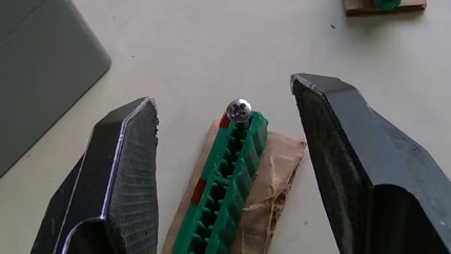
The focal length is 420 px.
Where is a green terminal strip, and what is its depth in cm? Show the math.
Location: (207, 232)
Endpoints: (195, 188), (242, 205)
Span in pixels = sqrt((242 - 195)^2 + (205 - 188)^2) = 50 px
True span ≈ 1.4 cm
Depth = focal length * true span / span in pixels = 420 * 1.4 / 50 = 11.8 cm
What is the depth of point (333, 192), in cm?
7.7
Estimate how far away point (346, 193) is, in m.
0.071
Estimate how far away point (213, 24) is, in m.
0.165
